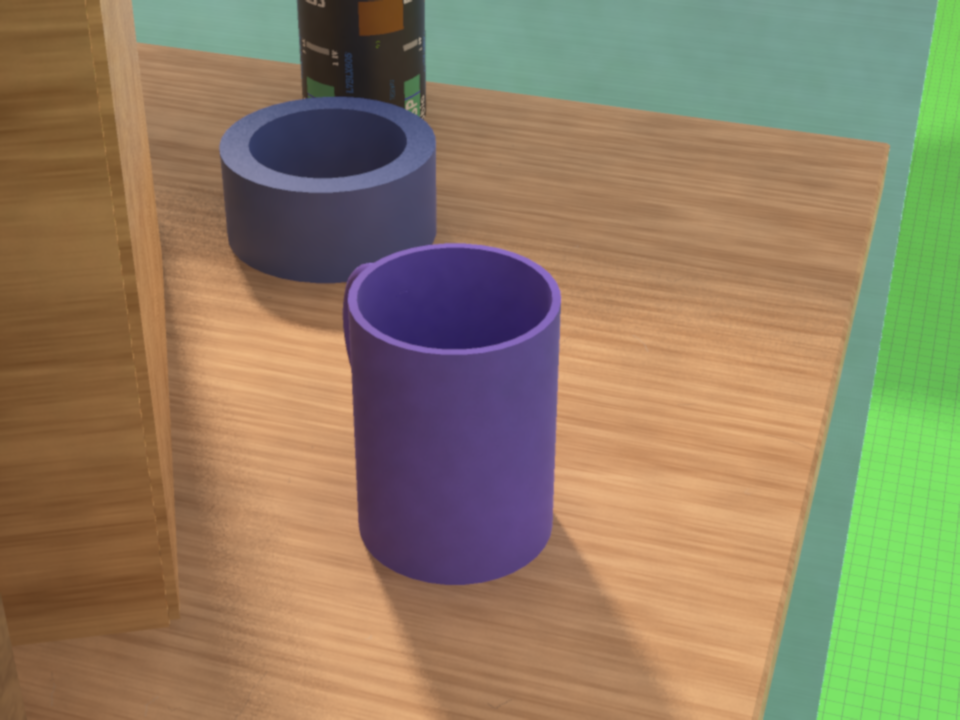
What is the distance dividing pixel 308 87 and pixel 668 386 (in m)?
0.298

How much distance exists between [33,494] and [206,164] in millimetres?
369

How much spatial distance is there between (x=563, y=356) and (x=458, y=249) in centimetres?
13.5

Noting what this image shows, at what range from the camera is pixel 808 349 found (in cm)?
71.9

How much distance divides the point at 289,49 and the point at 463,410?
681 mm

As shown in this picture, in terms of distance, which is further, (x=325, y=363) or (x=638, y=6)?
(x=638, y=6)

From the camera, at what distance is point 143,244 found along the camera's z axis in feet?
1.893

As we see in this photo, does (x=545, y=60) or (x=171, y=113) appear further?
(x=545, y=60)

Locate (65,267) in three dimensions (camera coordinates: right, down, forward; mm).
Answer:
(-124, -28, 485)

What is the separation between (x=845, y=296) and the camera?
75.7 centimetres

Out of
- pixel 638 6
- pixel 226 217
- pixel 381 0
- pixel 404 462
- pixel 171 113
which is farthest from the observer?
pixel 638 6

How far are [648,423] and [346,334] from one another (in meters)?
0.132

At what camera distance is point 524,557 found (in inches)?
23.40

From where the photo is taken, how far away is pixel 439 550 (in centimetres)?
58.0

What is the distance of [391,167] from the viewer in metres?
0.758

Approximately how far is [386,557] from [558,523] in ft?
0.227

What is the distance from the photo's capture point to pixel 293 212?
74.5 cm

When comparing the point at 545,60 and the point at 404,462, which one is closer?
the point at 404,462

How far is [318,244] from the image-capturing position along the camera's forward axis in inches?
29.62

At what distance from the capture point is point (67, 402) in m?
0.511

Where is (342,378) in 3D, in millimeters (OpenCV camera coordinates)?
(-59, 8, 698)

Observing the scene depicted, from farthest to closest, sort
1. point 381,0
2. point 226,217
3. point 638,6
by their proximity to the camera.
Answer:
point 638,6 > point 381,0 > point 226,217

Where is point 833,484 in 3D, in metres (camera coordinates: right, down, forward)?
(0.267, 0.094, 1.228)
